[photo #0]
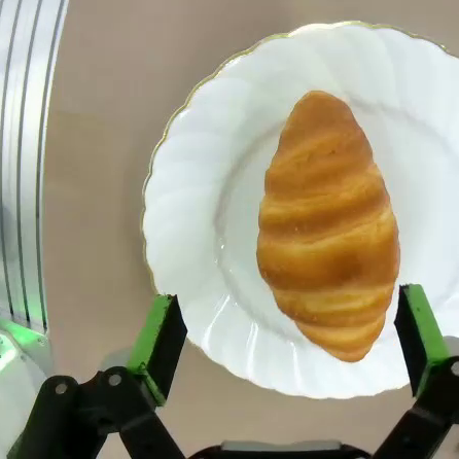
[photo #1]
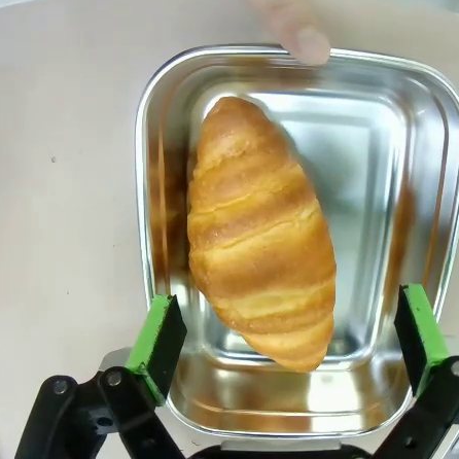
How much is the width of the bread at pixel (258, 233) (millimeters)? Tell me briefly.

I'd say 64 millimetres.

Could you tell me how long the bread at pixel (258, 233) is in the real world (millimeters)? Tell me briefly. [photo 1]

Looks like 115 millimetres.

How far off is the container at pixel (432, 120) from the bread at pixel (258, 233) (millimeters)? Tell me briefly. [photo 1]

It's about 89 millimetres.

